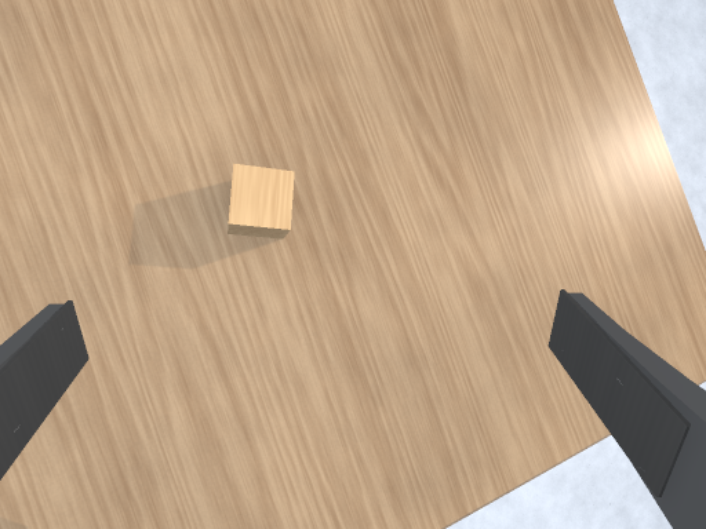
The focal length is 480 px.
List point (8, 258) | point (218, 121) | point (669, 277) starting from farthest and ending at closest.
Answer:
point (669, 277) → point (218, 121) → point (8, 258)

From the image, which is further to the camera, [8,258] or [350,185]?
[350,185]

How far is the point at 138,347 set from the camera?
150 mm

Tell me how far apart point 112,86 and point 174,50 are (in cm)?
2.4

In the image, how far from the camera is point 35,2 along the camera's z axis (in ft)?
0.500

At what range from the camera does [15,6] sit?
15.1 cm

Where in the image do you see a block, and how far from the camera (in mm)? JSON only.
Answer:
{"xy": [261, 201], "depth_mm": 146}

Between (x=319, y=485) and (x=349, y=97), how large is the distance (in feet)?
0.450

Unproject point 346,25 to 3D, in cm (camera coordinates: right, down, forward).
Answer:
(-0.2, -9.0, 18.0)

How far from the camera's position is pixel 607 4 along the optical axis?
21.5 centimetres

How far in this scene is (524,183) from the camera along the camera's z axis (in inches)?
7.61

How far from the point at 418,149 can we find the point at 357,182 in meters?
0.028

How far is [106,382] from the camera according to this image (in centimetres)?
14.7

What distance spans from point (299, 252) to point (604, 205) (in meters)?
0.132

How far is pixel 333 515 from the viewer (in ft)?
0.525

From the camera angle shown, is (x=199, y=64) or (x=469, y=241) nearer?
(x=199, y=64)

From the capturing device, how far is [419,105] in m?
0.185

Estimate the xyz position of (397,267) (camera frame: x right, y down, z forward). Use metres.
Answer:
(0.016, 0.001, 0.175)
